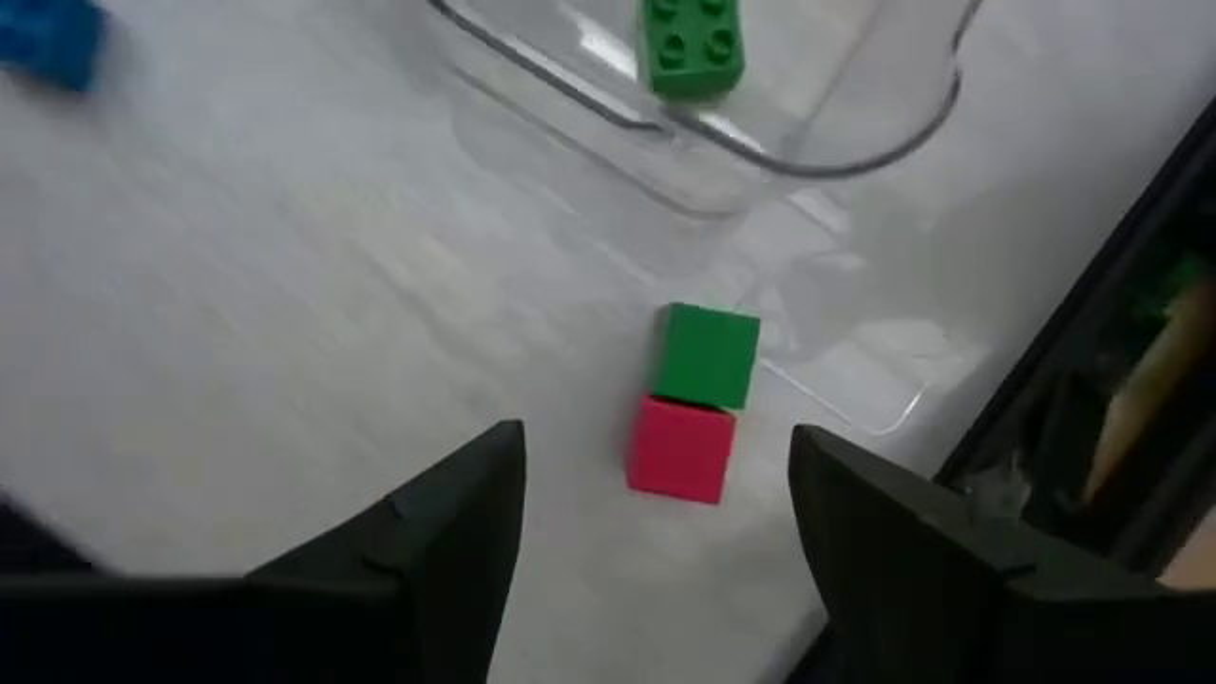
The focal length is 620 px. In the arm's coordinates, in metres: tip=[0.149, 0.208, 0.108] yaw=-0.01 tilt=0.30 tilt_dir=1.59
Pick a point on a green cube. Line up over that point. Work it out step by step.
Green cube: pixel (707, 358)
Going straight down, the gripper lands at: (640, 375)
Offset right in the picture ≈ 0.020 m
Offset up in the picture ≈ 0.009 m
Picture right, in the arm's axes = (cos(yaw), sin(yaw)) = (cos(-0.01), sin(-0.01)) = (1.000, -0.010)
Picture up, in the arm's axes = (-sin(yaw), cos(yaw)) = (0.010, 1.000)
Move = offset right * picture right + offset up * picture up = 0.020 * (1.000, -0.010) + 0.009 * (0.010, 1.000) = (0.020, 0.009) m
Target = tip + move = (0.149, 0.208) + (0.020, 0.009) = (0.169, 0.217) m
Length of the move = sqrt(0.020^2 + 0.009^2) = 0.022 m
Already lined up (within 0.02 m)? 0.022 >= 0.02, so no
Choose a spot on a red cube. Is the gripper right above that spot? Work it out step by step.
Red cube: pixel (681, 434)
Going straight down, the gripper lands at: (640, 375)
Offset right in the picture ≈ 0.011 m
Offset up in the picture ≈ -0.016 m
Picture right, in the arm's axes = (cos(yaw), sin(yaw)) = (cos(-0.01), sin(-0.01)) = (1.000, -0.010)
Picture up, in the arm's axes = (-sin(yaw), cos(yaw)) = (0.010, 1.000)
Move = offset right * picture right + offset up * picture up = 0.011 * (1.000, -0.010) + (-0.016) * (0.010, 1.000) = (0.011, -0.016) m
Target = tip + move = (0.149, 0.208) + (0.011, -0.016) = (0.160, 0.192) m
Length of the move = sqrt(0.011^2 + (-0.016)^2) = 0.019 m
Lined up (within 0.02 m)? 0.019 < 0.02, so yes
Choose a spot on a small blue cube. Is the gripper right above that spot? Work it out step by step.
Small blue cube: pixel (48, 27)
Going straight down, the gripper lands at: (640, 375)
Offset right in the picture ≈ -0.196 m
Offset up in the picture ≈ 0.117 m
Picture right, in the arm's axes = (cos(yaw), sin(yaw)) = (cos(-0.01), sin(-0.01)) = (1.000, -0.010)
Picture up, in the arm's axes = (-sin(yaw), cos(yaw)) = (0.010, 1.000)
Move = offset right * picture right + offset up * picture up = -0.196 * (1.000, -0.010) + 0.117 * (0.010, 1.000) = (-0.195, 0.119) m
Target = tip + move = (0.149, 0.208) + (-0.195, 0.119) = (-0.046, 0.327) m
Length of the move = sqrt((-0.195)^2 + 0.119^2) = 0.228 m
Lined up (within 0.02 m)? 0.228 >= 0.02, so no
